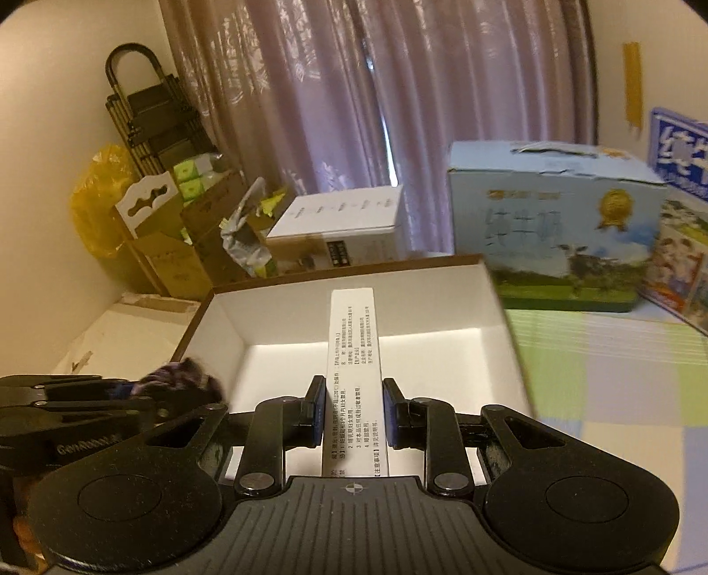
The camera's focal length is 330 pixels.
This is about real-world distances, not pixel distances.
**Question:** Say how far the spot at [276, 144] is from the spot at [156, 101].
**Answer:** Just about 72.1 cm.

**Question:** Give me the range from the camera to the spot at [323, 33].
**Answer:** About 100.5 cm.

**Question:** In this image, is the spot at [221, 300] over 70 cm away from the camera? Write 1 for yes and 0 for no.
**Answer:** 0

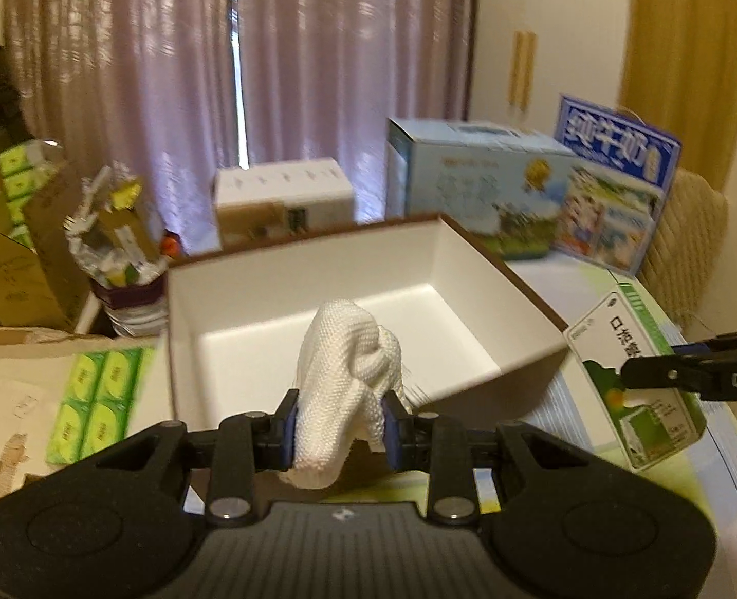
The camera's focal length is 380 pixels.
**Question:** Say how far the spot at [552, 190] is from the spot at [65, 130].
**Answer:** Just about 168.7 cm.

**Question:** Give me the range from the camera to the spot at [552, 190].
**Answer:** About 54.0 cm.

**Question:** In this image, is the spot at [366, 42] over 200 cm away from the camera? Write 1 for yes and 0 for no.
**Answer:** 0

